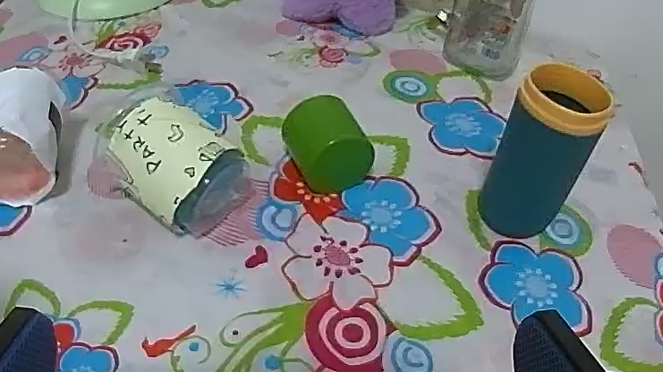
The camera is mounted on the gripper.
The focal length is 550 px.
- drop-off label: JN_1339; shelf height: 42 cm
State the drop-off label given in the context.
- The drop-off label is JN_1339.
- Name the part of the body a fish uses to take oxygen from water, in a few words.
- Its gills
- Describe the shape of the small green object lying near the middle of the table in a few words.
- A short cylinder
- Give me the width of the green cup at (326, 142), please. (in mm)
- 49 mm
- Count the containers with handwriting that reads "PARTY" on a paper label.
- There is one container with a label reading "PARTY".
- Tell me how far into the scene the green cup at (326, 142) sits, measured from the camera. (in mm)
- 348 mm
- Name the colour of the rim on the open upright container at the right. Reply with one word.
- Yellow
